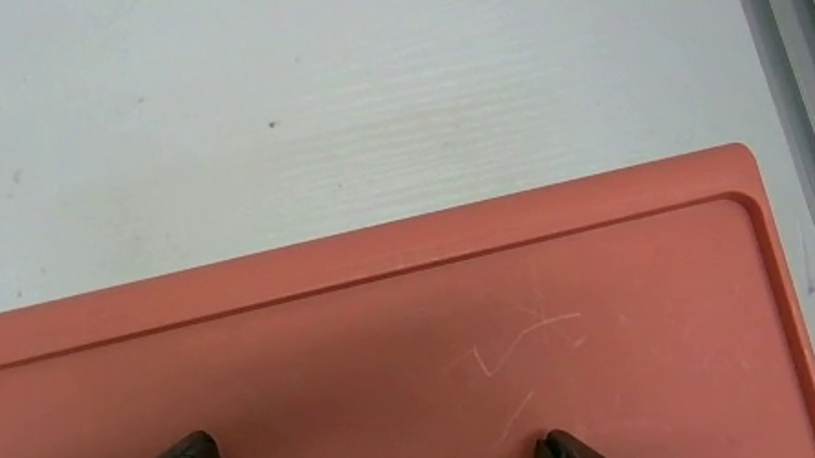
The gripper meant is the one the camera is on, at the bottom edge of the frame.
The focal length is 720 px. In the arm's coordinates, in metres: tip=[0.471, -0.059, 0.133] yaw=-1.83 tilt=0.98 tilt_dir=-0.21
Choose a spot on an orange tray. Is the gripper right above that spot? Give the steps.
Orange tray: at (378, 374)
Spot straight below the gripper: (375, 447)
Offset right in the picture ≈ 0.001 m
Offset up in the picture ≈ 0.016 m
Picture right, in the arm's axes = (cos(yaw), sin(yaw)) = (cos(-1.83), sin(-1.83)) = (-0.256, -0.967)
Picture up, in the arm's axes = (-sin(yaw), cos(yaw)) = (0.967, -0.256)
Move = offset right * picture right + offset up * picture up = 0.001 * (-0.256, -0.967) + 0.016 * (0.967, -0.256) = (0.015, -0.005) m
Goal = tip + move = (0.471, -0.059) + (0.015, -0.005) = (0.486, -0.064) m
Length of the move = sqrt(0.015^2 + (-0.005)^2) = 0.016 m
Lined up (within 0.02 m)? 0.016 < 0.02, so yes
